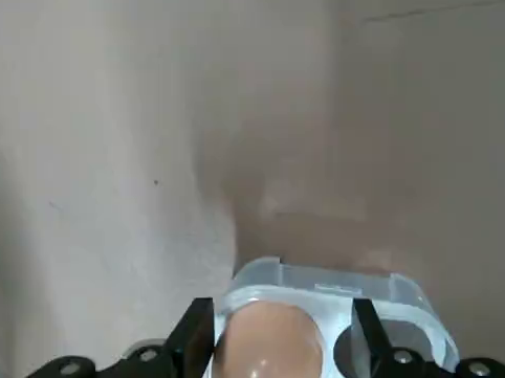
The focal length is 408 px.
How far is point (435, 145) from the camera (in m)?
0.18
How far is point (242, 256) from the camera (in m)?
0.19
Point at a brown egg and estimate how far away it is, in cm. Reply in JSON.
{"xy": [270, 352], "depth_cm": 13.5}
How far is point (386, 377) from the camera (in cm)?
9.5
